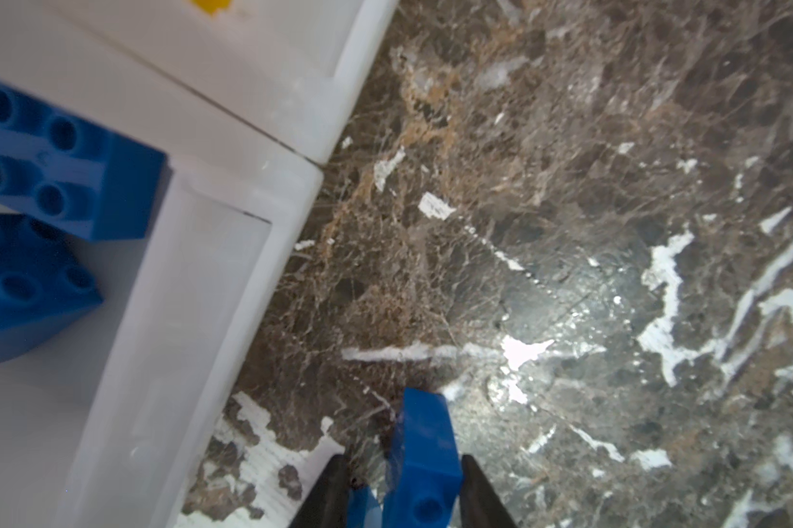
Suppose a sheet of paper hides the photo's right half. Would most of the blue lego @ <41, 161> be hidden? no
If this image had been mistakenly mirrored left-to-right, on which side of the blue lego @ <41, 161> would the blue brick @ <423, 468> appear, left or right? left
